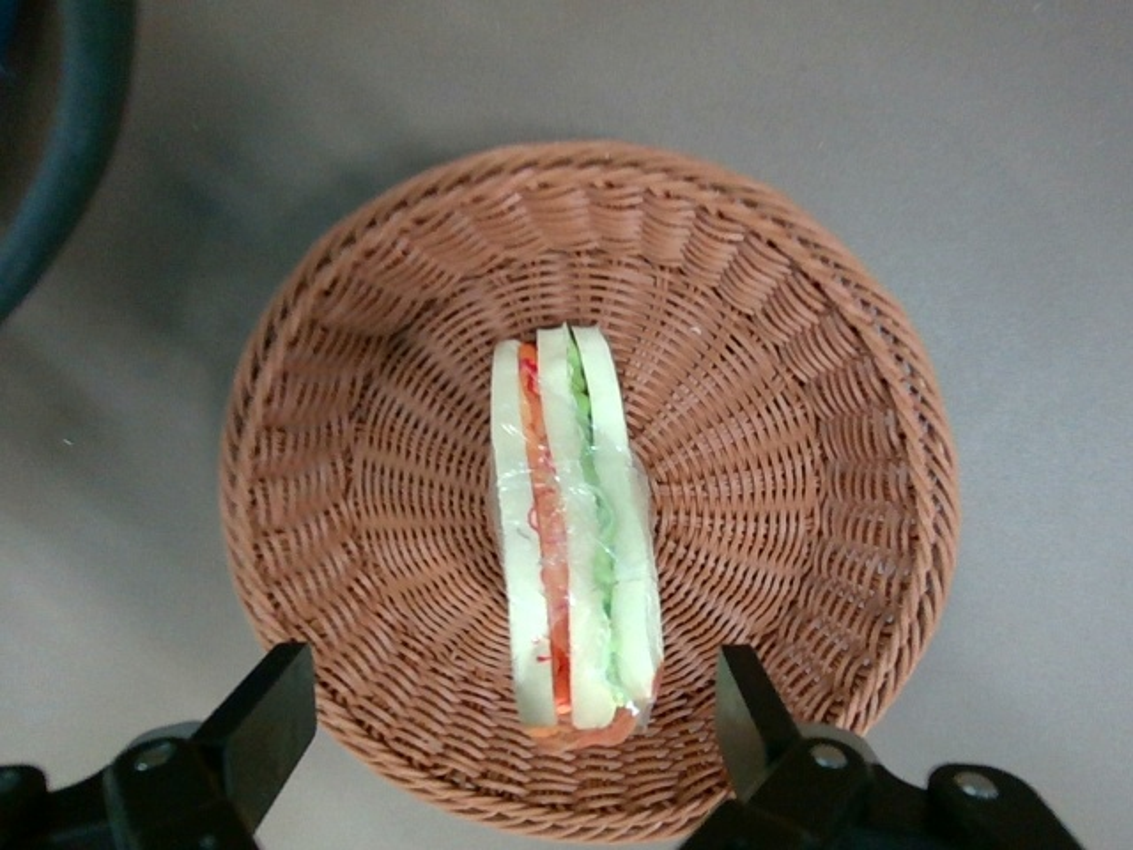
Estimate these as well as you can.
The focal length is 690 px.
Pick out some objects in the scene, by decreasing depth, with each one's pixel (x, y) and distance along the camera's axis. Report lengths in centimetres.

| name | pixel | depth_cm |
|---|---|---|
| brown wicker basket | [792, 434] | 29.4 |
| wrapped sandwich | [579, 569] | 22.6 |

